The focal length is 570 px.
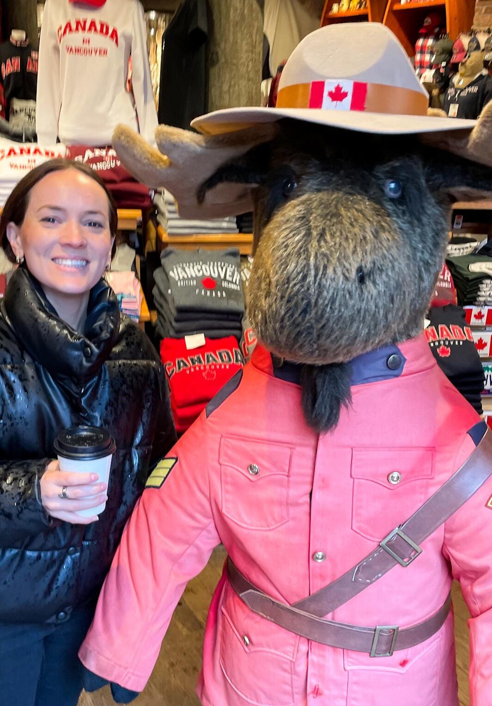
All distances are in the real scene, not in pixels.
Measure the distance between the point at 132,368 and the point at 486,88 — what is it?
7.88ft

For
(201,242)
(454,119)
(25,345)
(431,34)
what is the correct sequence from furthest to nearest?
(431,34), (201,242), (25,345), (454,119)

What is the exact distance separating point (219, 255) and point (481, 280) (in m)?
1.15

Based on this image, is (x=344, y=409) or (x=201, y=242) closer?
(x=344, y=409)

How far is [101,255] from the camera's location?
1.04 m

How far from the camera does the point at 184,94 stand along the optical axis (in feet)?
8.68

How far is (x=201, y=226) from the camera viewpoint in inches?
98.8

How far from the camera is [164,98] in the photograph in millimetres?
2717

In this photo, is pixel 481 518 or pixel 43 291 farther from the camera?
pixel 43 291

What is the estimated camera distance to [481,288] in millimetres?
2514

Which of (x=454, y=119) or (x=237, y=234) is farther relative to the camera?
(x=237, y=234)

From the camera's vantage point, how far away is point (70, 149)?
7.88ft

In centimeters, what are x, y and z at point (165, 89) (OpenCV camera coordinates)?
(-38, -124, 269)

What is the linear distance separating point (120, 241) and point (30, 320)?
64.3 inches

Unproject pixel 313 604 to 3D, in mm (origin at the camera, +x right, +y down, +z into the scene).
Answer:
(97, 364, 825)

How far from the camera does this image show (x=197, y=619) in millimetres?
1842

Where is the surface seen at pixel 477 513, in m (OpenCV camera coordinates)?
(0.32, 0.22, 0.78)

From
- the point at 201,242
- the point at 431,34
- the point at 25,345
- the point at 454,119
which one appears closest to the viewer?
the point at 454,119

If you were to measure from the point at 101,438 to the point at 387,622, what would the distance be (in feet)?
1.62

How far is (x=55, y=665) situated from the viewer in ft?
3.61

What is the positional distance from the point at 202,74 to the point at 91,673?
2.42 metres

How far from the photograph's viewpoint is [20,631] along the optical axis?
3.35 feet

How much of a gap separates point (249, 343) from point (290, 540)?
148 cm
